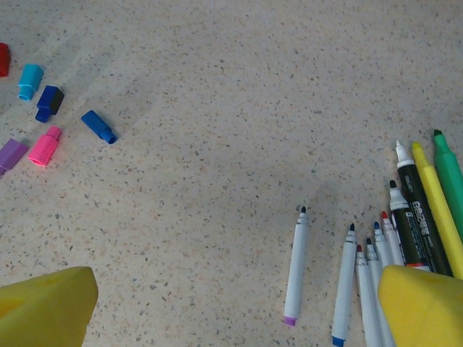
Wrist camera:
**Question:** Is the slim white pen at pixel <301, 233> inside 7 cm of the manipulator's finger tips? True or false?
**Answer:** false

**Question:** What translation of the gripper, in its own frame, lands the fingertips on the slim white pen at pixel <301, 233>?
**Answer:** 5.1 cm right / 6.5 cm down / 11.0 cm forward

